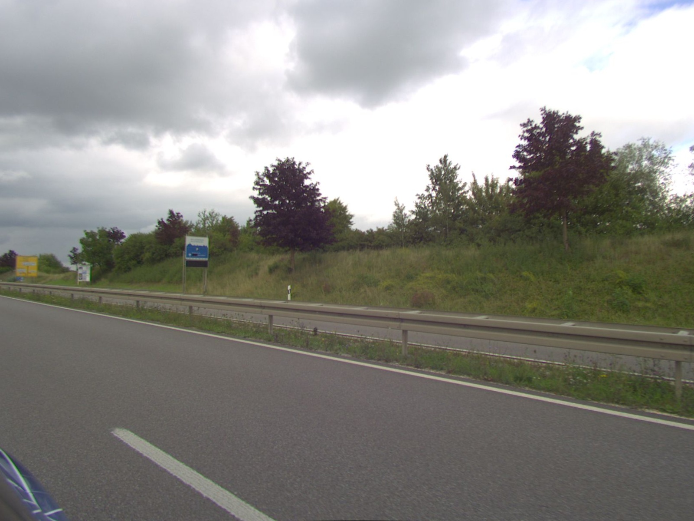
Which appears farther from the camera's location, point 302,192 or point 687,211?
point 302,192

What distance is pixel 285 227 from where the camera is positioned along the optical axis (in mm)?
35105

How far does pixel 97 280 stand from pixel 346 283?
62.5 meters

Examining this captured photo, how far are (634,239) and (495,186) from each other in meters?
12.5

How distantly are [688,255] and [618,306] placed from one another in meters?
4.76

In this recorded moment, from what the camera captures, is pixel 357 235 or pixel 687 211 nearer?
pixel 687 211

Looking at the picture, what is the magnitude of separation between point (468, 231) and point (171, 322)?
23467 millimetres

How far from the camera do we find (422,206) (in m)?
35.0

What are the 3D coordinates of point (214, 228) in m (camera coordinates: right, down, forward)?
(-20.96, -4.96, 69.64)

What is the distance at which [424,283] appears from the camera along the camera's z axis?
2474 centimetres

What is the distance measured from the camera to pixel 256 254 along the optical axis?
54895 mm

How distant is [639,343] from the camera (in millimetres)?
4999

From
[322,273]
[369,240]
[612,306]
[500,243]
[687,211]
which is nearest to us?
[612,306]

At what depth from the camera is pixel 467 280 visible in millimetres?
22758

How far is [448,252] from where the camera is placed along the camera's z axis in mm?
28645

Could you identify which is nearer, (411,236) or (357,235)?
(411,236)

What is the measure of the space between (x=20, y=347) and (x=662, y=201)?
2986 centimetres

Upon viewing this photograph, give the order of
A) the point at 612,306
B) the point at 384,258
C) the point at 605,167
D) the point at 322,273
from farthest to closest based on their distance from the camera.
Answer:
the point at 322,273, the point at 384,258, the point at 605,167, the point at 612,306

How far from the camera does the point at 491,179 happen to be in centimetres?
3159

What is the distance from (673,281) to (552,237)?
7.41 metres

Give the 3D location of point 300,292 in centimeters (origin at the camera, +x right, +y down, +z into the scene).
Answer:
(-323, 221, 3043)

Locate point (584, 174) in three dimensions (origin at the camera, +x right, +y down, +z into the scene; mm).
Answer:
(12012, -4230, 21450)

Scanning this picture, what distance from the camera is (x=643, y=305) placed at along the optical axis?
53.0 ft
